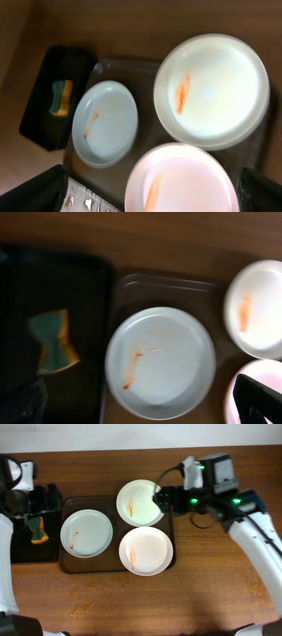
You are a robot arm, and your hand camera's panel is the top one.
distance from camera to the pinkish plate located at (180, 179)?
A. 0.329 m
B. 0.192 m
A. 0.329 m
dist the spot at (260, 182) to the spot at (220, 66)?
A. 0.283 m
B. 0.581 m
A. 0.283 m
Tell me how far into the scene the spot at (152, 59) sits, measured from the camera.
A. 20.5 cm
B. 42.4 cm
B. 42.4 cm
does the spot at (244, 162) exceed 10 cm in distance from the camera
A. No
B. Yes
B. Yes
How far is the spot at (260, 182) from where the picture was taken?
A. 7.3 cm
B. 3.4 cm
A. 7.3 cm
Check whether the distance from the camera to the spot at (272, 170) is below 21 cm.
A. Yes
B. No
B. No
